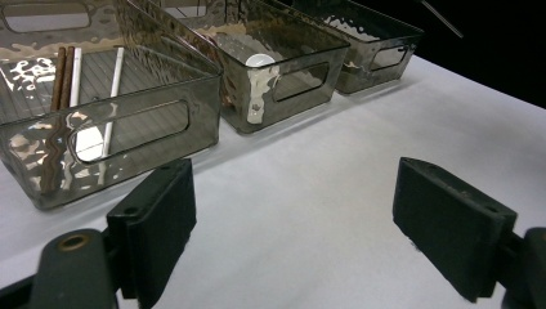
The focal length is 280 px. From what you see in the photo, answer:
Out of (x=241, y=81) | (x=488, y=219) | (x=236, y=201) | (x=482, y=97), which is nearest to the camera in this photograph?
(x=488, y=219)

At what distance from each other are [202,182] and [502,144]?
0.381 metres

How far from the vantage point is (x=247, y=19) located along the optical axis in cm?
48.2

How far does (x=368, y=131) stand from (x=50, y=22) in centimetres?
40.9

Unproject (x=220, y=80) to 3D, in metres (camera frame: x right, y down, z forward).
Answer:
(-0.042, -0.061, 0.228)

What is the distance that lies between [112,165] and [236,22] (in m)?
0.377

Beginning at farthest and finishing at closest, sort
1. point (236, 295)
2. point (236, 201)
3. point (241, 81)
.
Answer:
point (241, 81), point (236, 201), point (236, 295)

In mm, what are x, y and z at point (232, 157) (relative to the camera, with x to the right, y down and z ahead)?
(-38, 3, 267)

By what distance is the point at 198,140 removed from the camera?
0.254 meters

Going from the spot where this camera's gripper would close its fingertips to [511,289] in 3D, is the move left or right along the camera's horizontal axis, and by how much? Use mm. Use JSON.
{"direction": "right", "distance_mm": 44}

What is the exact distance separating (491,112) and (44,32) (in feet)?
2.058

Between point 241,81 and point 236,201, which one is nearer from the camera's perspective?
point 236,201

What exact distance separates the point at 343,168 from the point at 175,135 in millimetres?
161

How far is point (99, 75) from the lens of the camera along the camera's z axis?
0.334 meters

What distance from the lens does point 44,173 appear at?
17.7cm

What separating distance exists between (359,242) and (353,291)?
0.134 feet

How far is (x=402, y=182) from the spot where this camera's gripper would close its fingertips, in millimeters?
39

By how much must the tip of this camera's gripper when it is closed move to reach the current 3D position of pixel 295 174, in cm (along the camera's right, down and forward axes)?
(1.2, 1.1, 15.0)

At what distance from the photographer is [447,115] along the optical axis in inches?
15.60

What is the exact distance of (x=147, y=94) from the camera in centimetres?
19.2

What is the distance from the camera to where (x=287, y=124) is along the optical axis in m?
0.321

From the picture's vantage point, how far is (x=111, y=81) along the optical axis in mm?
329

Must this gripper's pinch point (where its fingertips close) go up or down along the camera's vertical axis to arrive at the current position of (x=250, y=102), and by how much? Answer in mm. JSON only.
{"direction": "up", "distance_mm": 57}

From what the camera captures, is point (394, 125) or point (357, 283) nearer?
point (357, 283)

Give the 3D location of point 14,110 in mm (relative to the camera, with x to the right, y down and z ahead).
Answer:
(-251, -44, 270)

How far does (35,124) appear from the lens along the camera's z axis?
0.516ft

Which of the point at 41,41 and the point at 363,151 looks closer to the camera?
the point at 363,151
